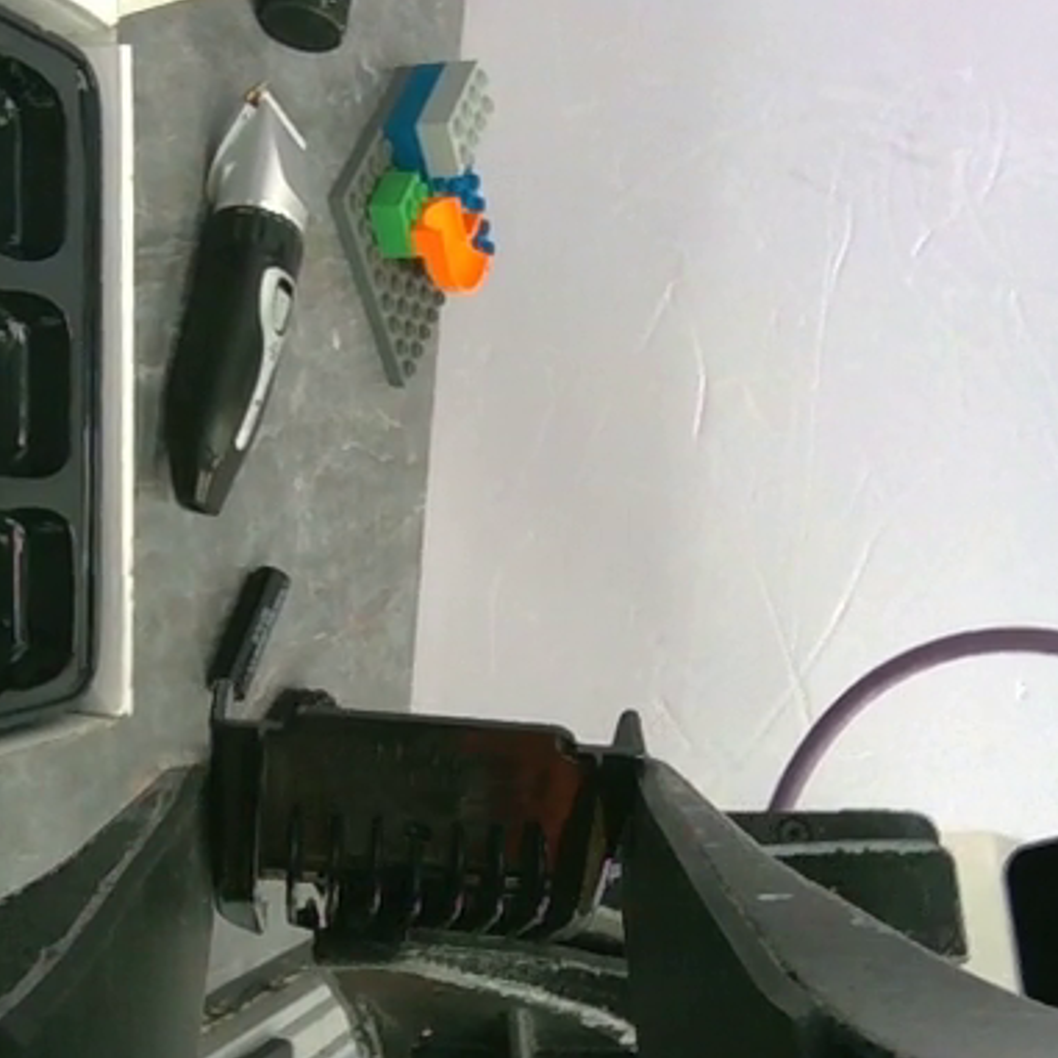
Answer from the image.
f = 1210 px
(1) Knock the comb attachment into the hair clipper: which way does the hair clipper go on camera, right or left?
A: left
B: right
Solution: A
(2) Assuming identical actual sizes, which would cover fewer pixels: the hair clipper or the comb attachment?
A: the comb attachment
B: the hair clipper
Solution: B
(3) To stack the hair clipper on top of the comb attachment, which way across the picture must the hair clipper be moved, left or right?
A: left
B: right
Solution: B
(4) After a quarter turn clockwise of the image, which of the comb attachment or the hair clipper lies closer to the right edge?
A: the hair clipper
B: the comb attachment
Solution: A
